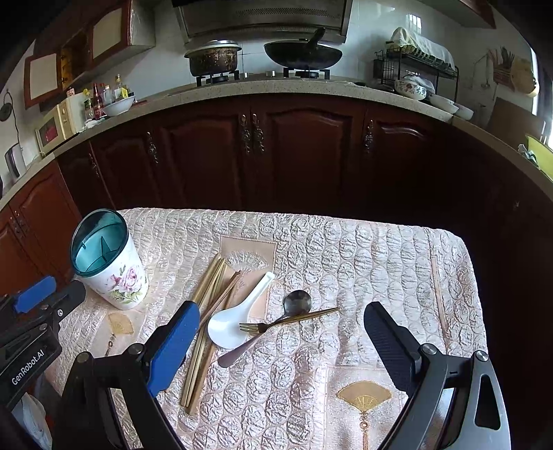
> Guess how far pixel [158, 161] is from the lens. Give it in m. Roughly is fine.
0.74m, roughly.
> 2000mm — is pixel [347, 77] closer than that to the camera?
Yes
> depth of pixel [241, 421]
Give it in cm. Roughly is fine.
It's 19cm away.
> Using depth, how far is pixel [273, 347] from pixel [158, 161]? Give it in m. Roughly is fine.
Close to 0.85m.
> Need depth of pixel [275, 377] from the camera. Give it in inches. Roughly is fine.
The camera is 9in from pixel [275, 377].
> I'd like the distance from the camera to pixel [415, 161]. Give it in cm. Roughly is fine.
Around 70cm.
